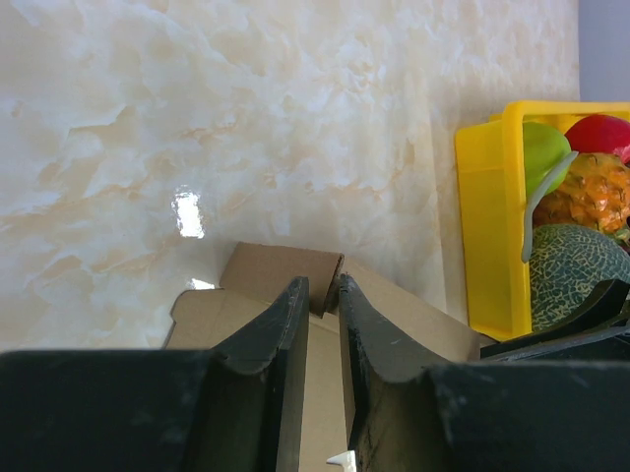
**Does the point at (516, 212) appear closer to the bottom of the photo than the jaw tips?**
No.

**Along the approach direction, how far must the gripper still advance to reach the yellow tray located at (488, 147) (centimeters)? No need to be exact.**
The yellow tray located at (488, 147): 18 centimeters.

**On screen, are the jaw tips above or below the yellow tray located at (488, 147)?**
The jaw tips appear below the yellow tray located at (488, 147) in the image.

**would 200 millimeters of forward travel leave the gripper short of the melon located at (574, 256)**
no

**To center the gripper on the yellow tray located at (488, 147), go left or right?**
My answer: right.

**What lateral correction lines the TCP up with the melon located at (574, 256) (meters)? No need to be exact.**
My estimate is 0.21 meters right.

